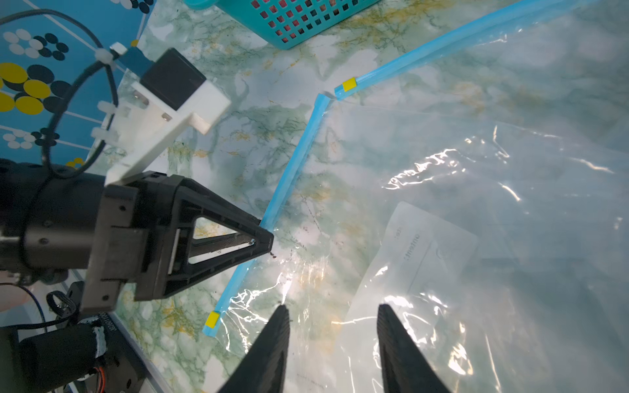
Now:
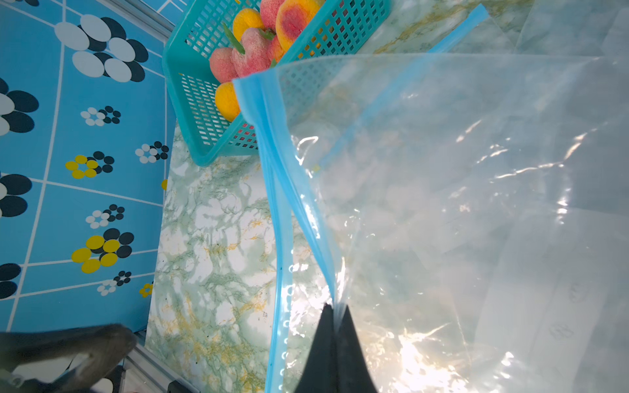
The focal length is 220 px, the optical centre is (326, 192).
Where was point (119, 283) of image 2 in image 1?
[39, 142]
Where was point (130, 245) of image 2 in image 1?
[65, 100]
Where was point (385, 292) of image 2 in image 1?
[384, 281]
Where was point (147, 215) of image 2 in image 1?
[99, 72]
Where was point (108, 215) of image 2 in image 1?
[41, 46]
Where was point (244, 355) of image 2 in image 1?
hidden
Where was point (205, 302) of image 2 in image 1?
hidden
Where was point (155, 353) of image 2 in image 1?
hidden
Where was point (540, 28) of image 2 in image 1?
out of view
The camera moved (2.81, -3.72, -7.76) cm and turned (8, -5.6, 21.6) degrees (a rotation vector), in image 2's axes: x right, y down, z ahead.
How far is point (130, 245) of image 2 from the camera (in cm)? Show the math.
Same point in image 1: (65, 100)
Lens distortion: small, but non-square pixels can throw off triangulation
Depth by eye ≈ 52.4 cm
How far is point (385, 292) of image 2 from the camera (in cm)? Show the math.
Same point in image 1: (384, 281)
Lens distortion: small
With the camera's turn undone = (384, 281) rotated by (-8, 5.6, -21.6) degrees = (450, 287)
Disparity in x = 450 - 385 = 65 px
Pixels from centre = 450 - 326 = 124 px
Depth = (focal length · move right - pixels from centre · move ahead) / disparity = (220 · 2.81 - 124 · (-7.76)) / 65 = (618.2 - (-962.24)) / 65 = 1580.44 / 65 = 24.3 cm
